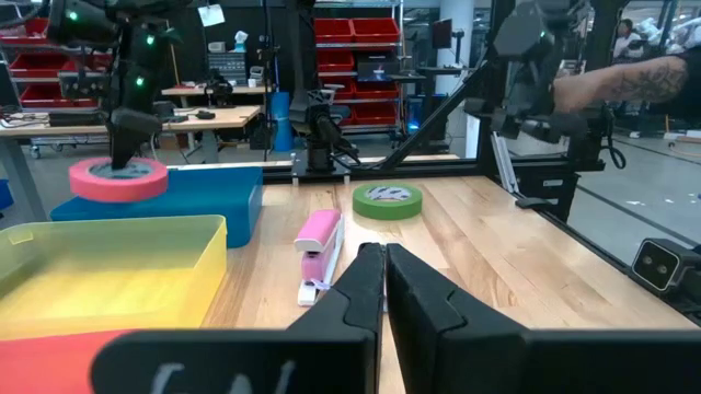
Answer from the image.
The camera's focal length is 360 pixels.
What distance along the pointing axis separates the jaws from the pink stapler at (x=320, y=236), in meters? The pink stapler at (x=320, y=236): 0.217 meters.
How much do the fingers need to go left or right to get in line with the pink stapler at (x=320, y=236), in meters? I'd say 0.043 meters to the left.
